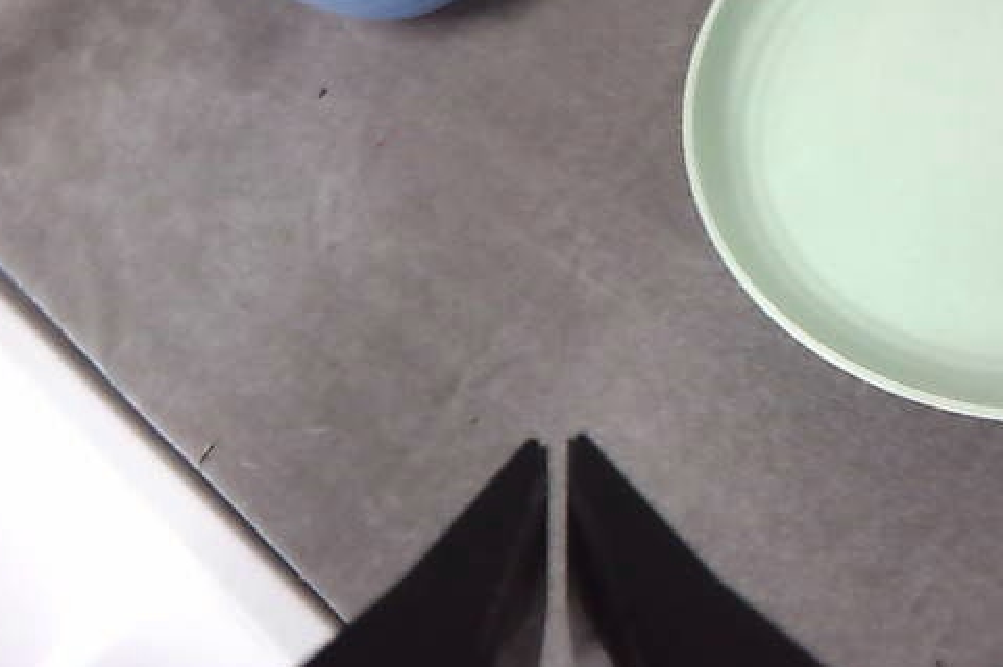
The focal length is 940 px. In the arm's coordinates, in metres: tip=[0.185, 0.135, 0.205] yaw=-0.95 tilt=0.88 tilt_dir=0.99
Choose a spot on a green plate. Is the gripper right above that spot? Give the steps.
Green plate: pixel (945, 88)
Where the gripper would land: (799, 587)
Gap right in the picture ≈ 0.064 m
Gap up in the picture ≈ 0.152 m
Picture right, in the arm's axes = (cos(yaw), sin(yaw)) = (cos(-0.95), sin(-0.95)) = (0.582, -0.813)
Picture up, in the arm's axes = (-sin(yaw), cos(yaw)) = (0.813, 0.582)
Move = gap right × picture right + gap up × picture up = 0.064 × (0.582, -0.813) + 0.152 × (0.813, 0.582) = (0.161, 0.036) m
Target = tip + move = (0.185, 0.135) + (0.161, 0.036) = (0.346, 0.171) m
Distance to move = √(0.161² + 0.036²) = 0.165 m
Lined up (within 0.02 m)? 0.165 ≥ 0.02, so no
